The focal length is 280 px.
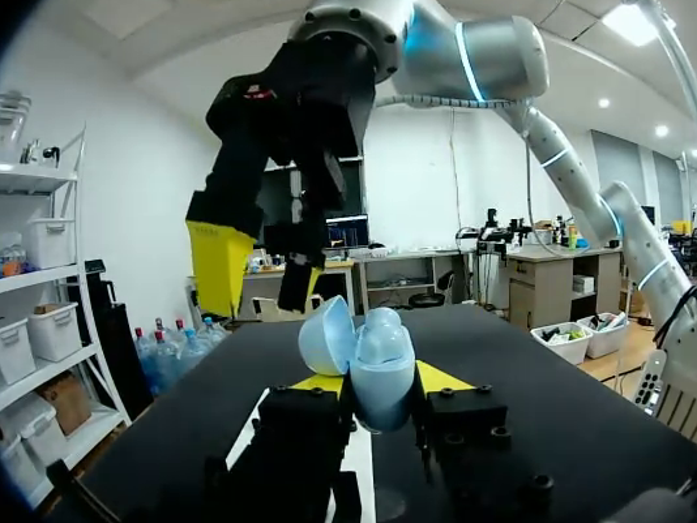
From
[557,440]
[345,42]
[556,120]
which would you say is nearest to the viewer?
[345,42]

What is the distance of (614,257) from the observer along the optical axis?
1.439 m

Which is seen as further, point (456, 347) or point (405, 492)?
point (456, 347)

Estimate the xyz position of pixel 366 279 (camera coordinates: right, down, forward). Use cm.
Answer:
(18.1, 18.9, 283.3)

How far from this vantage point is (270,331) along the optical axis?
68.0 centimetres

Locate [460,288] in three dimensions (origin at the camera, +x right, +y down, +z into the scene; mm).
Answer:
(1128, 282, 2624)

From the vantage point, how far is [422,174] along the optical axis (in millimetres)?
2835

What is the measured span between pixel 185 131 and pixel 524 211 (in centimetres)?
391.4

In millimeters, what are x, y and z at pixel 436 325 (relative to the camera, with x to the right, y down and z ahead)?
(205, 152, 611)

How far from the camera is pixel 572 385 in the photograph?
0.844 feet

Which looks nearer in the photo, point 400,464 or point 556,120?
point 400,464

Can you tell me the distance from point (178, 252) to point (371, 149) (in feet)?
7.566

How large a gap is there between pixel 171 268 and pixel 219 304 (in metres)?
2.667

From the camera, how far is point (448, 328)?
58.1 cm

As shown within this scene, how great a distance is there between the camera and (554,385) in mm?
275

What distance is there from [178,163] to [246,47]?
1.370 m

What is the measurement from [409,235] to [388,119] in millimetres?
1369

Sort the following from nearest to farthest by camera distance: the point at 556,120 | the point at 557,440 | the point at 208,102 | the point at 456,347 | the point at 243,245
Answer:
the point at 243,245, the point at 557,440, the point at 456,347, the point at 208,102, the point at 556,120

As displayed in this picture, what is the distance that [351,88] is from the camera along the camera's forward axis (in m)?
0.137

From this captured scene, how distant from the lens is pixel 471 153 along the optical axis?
8.969 ft

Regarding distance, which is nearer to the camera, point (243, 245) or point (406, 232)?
point (243, 245)

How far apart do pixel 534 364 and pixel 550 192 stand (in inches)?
128.79

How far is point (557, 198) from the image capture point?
102.26 inches
